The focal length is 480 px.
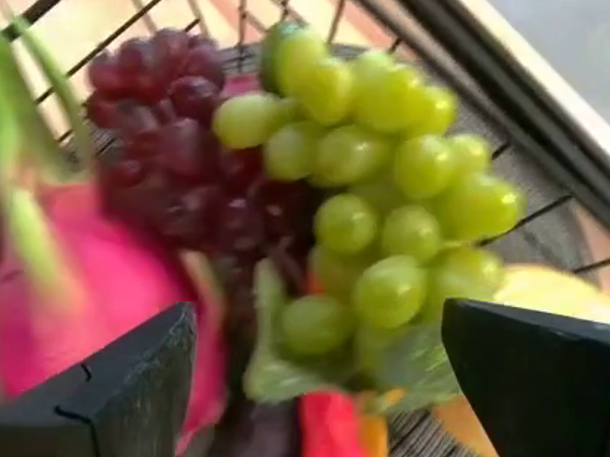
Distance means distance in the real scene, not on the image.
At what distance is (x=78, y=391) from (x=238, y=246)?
114 mm

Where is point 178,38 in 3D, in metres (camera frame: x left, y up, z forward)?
(0.051, 0.076, 0.188)

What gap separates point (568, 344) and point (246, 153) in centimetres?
12.8

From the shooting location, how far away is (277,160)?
168 mm

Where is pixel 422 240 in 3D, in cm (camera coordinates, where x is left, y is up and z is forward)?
(-3.7, -0.4, 15.1)

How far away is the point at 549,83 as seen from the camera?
304 mm

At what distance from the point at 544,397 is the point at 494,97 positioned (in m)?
0.28

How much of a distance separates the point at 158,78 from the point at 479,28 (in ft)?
0.73

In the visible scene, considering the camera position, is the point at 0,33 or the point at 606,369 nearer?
the point at 606,369

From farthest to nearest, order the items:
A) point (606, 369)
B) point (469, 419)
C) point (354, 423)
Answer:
point (354, 423) > point (469, 419) > point (606, 369)

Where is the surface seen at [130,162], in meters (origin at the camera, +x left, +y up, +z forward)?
(0.066, 0.025, 0.174)

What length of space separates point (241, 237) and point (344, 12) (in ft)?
0.73

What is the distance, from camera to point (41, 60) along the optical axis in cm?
17.6

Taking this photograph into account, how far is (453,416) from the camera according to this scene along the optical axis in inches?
6.93

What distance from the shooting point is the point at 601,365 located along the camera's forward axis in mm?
66

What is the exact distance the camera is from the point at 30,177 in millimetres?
160

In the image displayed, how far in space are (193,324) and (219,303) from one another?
0.271 ft

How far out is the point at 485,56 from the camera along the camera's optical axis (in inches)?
12.27

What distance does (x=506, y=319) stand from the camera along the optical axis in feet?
0.28

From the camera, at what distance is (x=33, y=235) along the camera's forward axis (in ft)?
0.48

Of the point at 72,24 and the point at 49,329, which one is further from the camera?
the point at 72,24

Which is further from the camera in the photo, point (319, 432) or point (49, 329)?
point (319, 432)

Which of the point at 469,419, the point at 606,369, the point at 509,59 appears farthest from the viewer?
the point at 509,59
